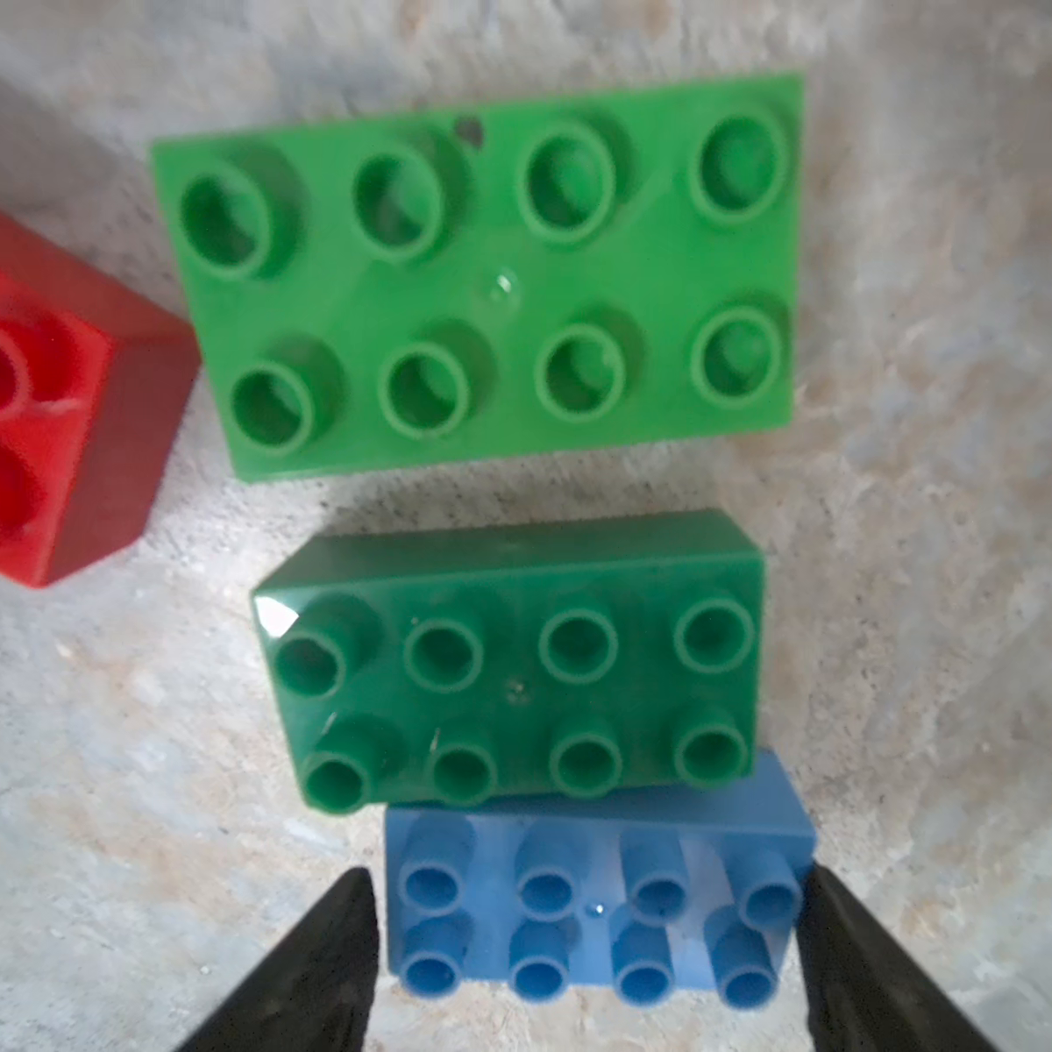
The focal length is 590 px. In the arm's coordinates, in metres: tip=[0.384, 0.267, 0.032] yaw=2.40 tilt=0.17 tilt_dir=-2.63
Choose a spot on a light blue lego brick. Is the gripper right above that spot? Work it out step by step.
Light blue lego brick: at (640, 889)
Spot straight below the gripper: (583, 890)
Gap right in the image ≈ 0.007 m
Gap up in the image ≈ 0.010 m
Image right, in the arm's axes = (cos(yaw), sin(yaw)) = (cos(2.40), sin(2.40)) = (-0.737, 0.675)
Image up, in the arm's axes = (-sin(yaw), cos(yaw)) = (-0.675, -0.737)
Move = gap right * image right + gap up * image up = 0.007 * (-0.737, 0.675) + 0.010 * (-0.675, -0.737) = (-0.012, -0.003) m
Goal = tip + move = (0.384, 0.267) + (-0.012, -0.003) = (0.372, 0.264) m
Length of the move = sqrt((-0.012)^2 + (-0.003)^2) = 0.012 m
Lined up (within 0.02 m)? 0.012 < 0.02, so yes
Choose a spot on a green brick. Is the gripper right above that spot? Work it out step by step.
Green brick: at (511, 659)
Spot straight below the gripper: (583, 890)
Gap right in the image ≈ -0.010 m
Gap up in the image ≈ 0.041 m
Image right, in the arm's axes = (cos(yaw), sin(yaw)) = (cos(2.40), sin(2.40)) = (-0.737, 0.675)
Image up, in the arm's axes = (-sin(yaw), cos(yaw)) = (-0.675, -0.737)
Move = gap right * image right + gap up * image up = -0.010 * (-0.737, 0.675) + 0.041 * (-0.675, -0.737) = (-0.020, -0.037) m
Goal = tip + move = (0.384, 0.267) + (-0.020, -0.037) = (0.364, 0.230) m
Length of the move = sqrt((-0.020)^2 + (-0.037)^2) = 0.042 m
Lined up (within 0.02 m)? 0.042 >= 0.02, so no
